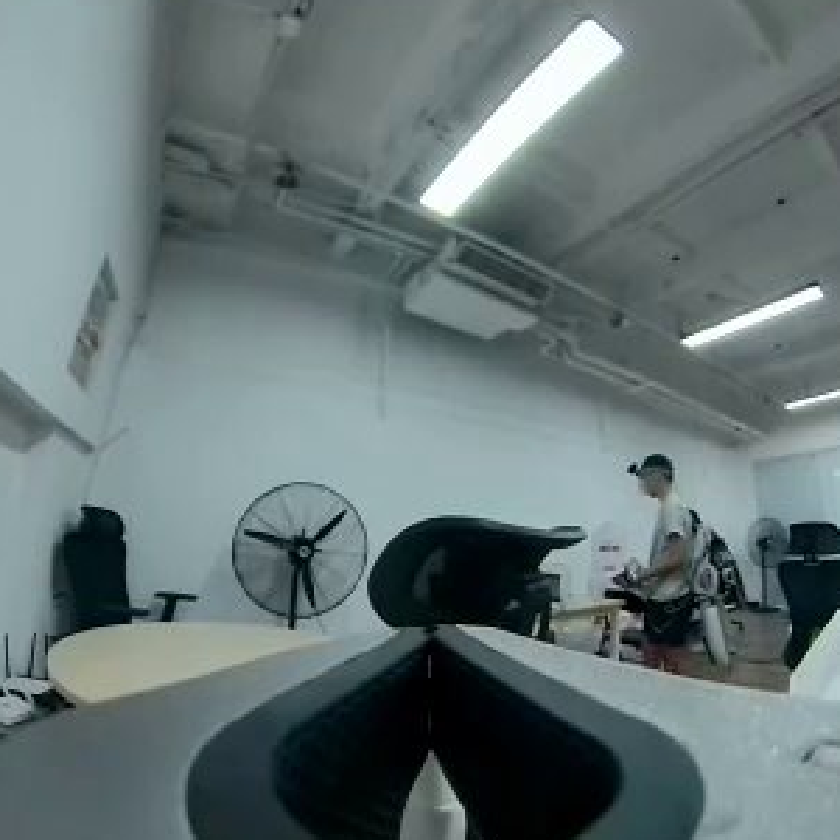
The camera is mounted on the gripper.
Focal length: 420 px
The width across the fan at [301, 536] works out to 0.77 m.
Relative to the camera, the fan at [301, 536] sits at a depth of 2.31 m.
